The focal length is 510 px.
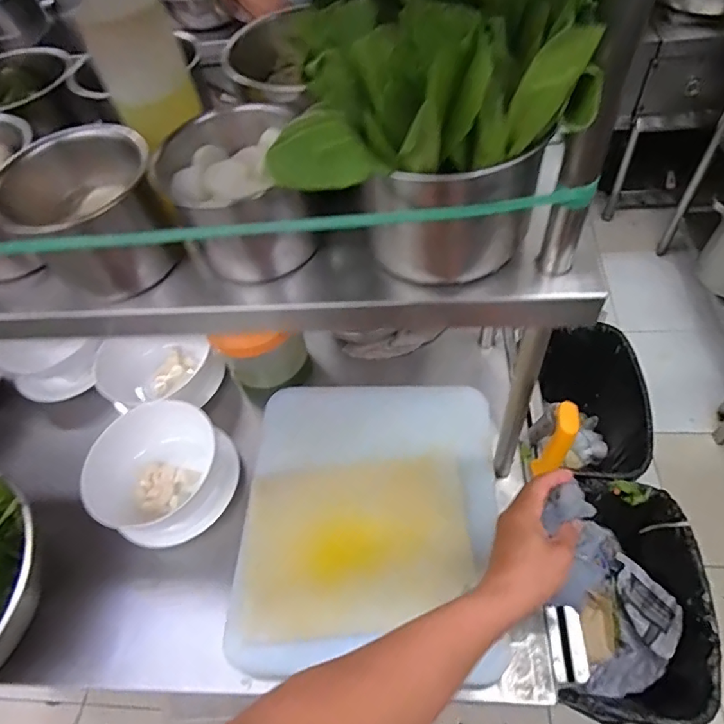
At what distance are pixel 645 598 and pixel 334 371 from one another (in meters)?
0.806

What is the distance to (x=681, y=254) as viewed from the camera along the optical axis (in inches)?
78.91

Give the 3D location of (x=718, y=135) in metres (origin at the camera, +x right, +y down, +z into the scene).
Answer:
(1.172, -0.744, 1.668)

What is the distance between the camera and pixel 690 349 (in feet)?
6.206

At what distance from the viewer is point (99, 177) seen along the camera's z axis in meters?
0.463

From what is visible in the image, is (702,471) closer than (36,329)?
No

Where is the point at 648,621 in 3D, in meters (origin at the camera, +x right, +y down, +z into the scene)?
(0.579, 0.525, 1.026)

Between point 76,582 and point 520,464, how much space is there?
2.162 feet

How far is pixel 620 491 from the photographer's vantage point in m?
1.060

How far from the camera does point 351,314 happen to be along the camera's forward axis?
42.7 centimetres

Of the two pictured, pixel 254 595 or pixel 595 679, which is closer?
pixel 254 595

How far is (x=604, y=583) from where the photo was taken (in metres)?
1.125

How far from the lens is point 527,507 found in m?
0.532

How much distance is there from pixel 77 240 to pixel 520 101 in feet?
0.998

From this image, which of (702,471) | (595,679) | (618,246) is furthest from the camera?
(618,246)

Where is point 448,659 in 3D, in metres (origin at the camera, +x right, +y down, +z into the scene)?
(0.075, 0.260, 0.446)

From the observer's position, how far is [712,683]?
852 mm

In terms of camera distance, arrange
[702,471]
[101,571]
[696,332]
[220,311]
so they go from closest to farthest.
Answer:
[220,311] < [101,571] < [702,471] < [696,332]

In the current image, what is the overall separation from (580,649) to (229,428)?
0.591 m

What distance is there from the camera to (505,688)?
0.595 meters

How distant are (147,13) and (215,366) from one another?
0.584 meters

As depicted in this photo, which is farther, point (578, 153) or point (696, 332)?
point (696, 332)

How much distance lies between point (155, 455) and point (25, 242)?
488 mm
